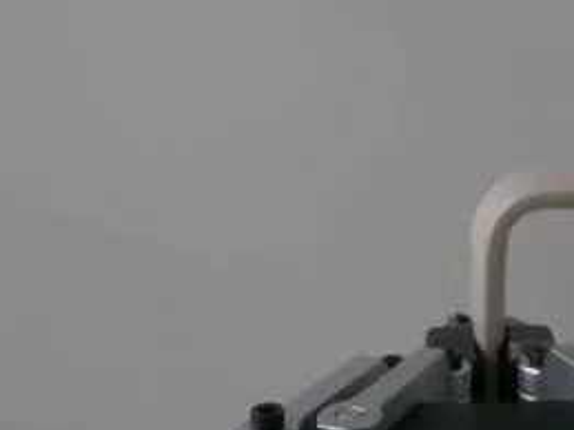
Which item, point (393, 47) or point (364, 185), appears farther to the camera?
point (364, 185)

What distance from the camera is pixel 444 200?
2.086ft

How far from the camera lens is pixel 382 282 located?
2.248 ft

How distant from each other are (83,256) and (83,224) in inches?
1.28

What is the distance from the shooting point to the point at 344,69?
2.021 ft

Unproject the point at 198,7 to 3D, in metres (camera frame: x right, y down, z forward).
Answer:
(-0.072, -0.175, 0.631)

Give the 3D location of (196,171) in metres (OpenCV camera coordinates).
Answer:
(-0.078, -0.040, 0.692)

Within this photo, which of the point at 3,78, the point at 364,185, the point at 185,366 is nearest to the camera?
the point at 364,185

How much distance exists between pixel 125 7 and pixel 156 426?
1.377ft

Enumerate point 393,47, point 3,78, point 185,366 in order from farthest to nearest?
point 185,366 > point 3,78 > point 393,47

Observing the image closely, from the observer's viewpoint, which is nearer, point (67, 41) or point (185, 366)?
point (67, 41)

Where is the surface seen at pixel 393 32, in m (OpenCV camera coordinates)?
(0.087, -0.151, 0.591)

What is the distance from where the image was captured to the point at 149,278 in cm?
74.8

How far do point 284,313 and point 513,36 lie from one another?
1.117ft

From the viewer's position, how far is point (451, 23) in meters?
0.57

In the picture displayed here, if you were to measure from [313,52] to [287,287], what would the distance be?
22.7 centimetres

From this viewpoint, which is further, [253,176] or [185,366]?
[185,366]

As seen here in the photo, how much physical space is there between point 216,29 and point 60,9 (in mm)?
136

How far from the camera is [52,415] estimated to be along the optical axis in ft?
2.69

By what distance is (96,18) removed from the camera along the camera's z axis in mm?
660

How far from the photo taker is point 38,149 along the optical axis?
0.72 m

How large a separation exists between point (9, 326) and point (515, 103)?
0.54m

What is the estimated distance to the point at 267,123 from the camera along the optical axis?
65.5cm
